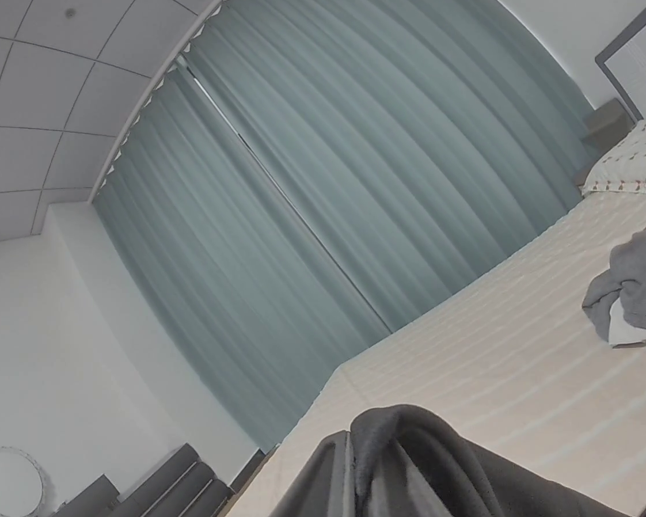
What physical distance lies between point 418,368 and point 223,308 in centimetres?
164.4

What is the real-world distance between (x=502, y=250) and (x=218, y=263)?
1822mm

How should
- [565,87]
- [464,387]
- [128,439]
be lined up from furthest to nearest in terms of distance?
[128,439], [565,87], [464,387]

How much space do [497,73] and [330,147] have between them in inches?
39.90

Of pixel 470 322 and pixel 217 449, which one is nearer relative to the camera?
pixel 470 322

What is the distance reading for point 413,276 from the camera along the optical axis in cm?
161.0

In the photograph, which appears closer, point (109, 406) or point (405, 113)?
point (405, 113)

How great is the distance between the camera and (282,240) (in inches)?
73.47

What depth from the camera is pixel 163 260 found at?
90.15 inches

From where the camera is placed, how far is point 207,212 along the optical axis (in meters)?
2.05

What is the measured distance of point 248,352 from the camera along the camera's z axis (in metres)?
2.12

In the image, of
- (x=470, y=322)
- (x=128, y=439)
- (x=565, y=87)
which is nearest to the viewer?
(x=470, y=322)

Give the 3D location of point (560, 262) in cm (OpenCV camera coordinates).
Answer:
(71.2, 0.1, 73.6)

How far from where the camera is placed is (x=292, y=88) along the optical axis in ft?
5.55

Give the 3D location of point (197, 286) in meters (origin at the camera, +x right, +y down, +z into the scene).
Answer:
(-0.962, 0.208, 2.194)

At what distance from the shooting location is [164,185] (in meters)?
2.17

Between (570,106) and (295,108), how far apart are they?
1.58 metres

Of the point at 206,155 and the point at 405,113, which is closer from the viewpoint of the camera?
the point at 405,113

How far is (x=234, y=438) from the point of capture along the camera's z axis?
2229 millimetres

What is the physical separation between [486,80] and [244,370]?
2.47m

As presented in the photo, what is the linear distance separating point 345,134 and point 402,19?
765 mm

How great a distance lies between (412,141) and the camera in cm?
150.6

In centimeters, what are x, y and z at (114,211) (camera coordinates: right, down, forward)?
(-192.6, -45.3, 246.2)
